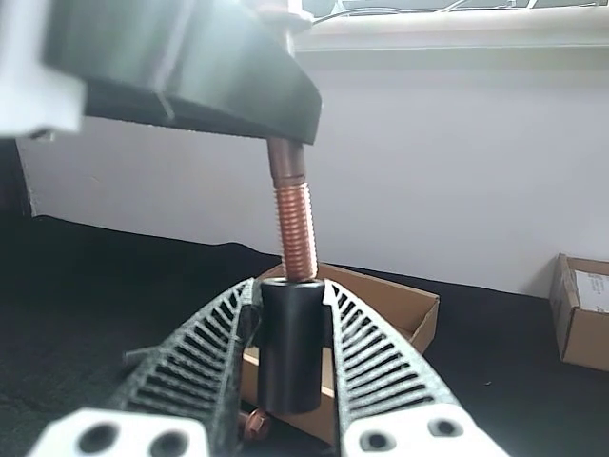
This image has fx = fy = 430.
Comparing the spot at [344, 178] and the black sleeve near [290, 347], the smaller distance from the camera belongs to the black sleeve near [290, 347].
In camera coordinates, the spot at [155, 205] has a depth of 61 centimetres.
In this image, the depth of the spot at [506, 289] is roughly 47 centimetres.
